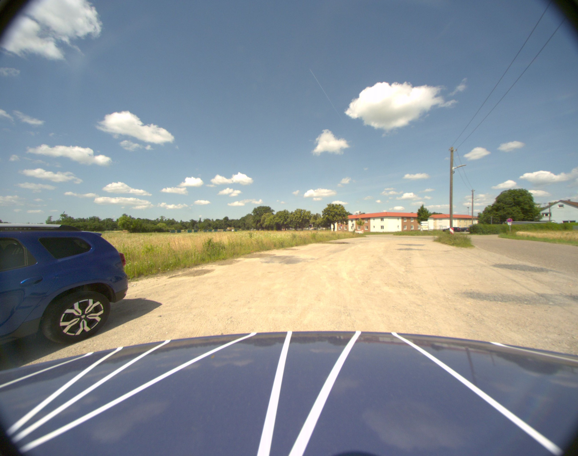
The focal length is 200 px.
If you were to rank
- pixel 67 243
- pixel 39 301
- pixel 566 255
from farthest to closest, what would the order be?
pixel 566 255
pixel 67 243
pixel 39 301

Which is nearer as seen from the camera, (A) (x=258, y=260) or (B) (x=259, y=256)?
(A) (x=258, y=260)

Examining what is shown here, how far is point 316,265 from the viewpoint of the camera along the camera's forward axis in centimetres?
920

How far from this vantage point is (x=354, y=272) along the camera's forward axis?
25.2 ft

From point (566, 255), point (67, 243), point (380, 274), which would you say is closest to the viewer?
point (67, 243)

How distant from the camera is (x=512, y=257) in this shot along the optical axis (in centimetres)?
971

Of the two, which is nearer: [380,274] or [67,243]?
[67,243]

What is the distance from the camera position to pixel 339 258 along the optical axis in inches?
437

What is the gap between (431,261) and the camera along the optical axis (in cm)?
960

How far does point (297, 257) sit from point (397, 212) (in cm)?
7604

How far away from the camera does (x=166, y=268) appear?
8207 mm

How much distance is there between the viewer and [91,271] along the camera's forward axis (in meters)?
3.08

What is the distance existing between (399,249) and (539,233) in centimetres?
2158

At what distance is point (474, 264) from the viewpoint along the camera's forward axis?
856 centimetres

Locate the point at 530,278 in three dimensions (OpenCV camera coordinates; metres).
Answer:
(7.09, 1.42, 5.97)

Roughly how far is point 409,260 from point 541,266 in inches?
169

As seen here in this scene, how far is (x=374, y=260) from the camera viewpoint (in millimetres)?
10225

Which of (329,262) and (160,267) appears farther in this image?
(329,262)

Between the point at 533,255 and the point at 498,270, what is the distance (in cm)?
561

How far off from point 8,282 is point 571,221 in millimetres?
126209

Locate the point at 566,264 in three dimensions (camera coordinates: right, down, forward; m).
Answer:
(10.50, 1.29, 7.71)

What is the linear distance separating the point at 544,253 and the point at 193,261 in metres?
17.4

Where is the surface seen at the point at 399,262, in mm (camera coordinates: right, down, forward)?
(5037, 1504, 9369)
